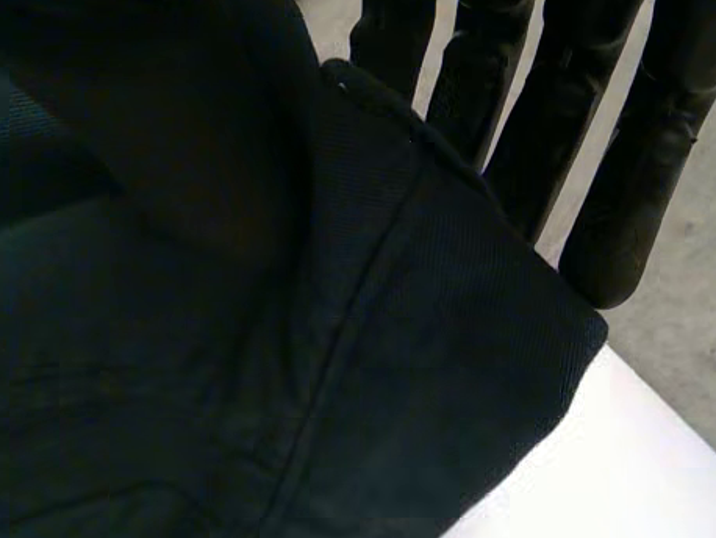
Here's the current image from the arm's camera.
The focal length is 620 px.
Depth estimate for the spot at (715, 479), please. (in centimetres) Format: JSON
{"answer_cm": 56.3}
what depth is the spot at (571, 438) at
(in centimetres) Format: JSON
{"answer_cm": 51.3}
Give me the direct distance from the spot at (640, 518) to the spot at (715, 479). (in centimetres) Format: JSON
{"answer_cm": 14.3}
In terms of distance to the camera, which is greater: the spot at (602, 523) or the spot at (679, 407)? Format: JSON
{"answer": "spot at (679, 407)"}
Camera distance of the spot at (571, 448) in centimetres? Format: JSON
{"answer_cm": 50.4}
